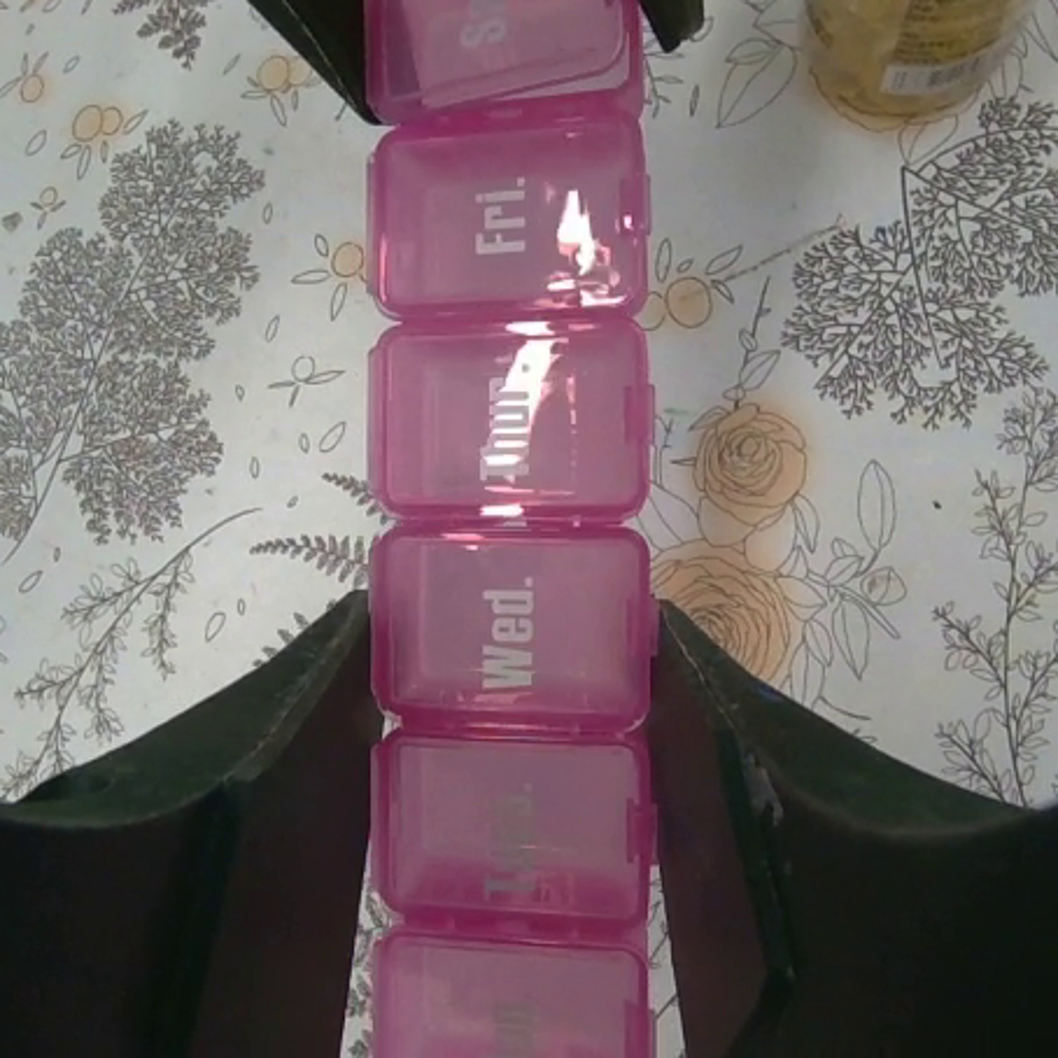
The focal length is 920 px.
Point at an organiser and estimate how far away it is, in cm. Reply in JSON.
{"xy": [511, 220], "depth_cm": 12.6}
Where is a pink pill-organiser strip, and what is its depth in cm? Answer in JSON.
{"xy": [511, 399], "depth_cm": 12.6}
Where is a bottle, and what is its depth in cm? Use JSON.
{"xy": [917, 19], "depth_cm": 18.1}
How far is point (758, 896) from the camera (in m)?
0.075
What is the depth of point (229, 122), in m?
0.257
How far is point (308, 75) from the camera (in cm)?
25.3
